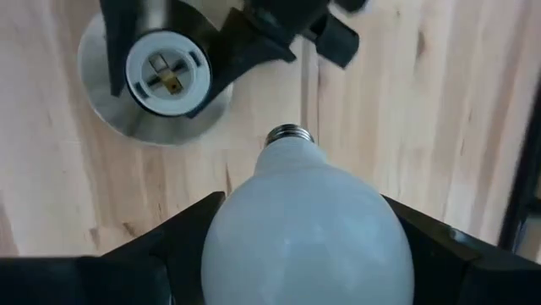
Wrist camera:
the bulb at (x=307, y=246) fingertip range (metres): 0.05
